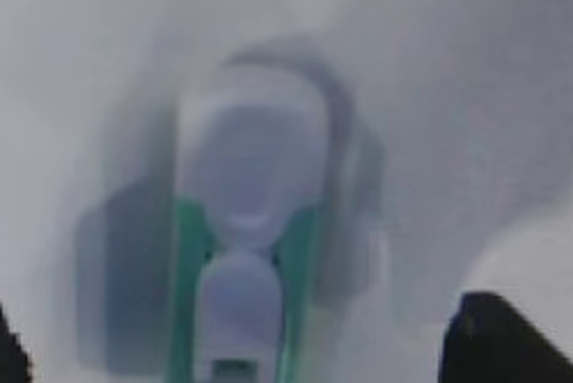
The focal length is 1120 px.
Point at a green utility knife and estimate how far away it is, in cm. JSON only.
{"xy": [255, 124], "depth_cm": 11.6}
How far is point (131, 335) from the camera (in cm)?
13.4
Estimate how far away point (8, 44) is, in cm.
12.1
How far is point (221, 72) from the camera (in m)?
0.122
